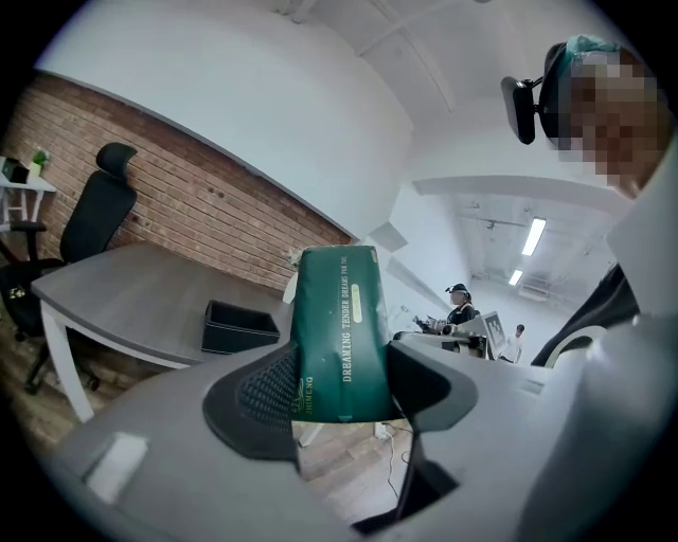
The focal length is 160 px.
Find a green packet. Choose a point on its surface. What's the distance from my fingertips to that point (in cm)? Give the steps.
Where the fingertips would meet: pixel (351, 342), depth ~ 11.0 cm
Green packet: pixel (340, 324), depth ~ 8.9 cm
Ahead = object depth - fingertip depth = 8.9 - 11.0 = -2.1 cm
Right of the fingertips ~ -0.8 cm
Down from the fingertips ~ -2.2 cm
Straight-line distance = sqrt(ahead**2 + right**2 + down**2) = sqrt((-2.1)**2 + (-0.8)**2 + (-2.2)**2) = 3.1 cm
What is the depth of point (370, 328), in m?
0.087
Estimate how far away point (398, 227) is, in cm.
122.7
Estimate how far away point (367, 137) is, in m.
1.080
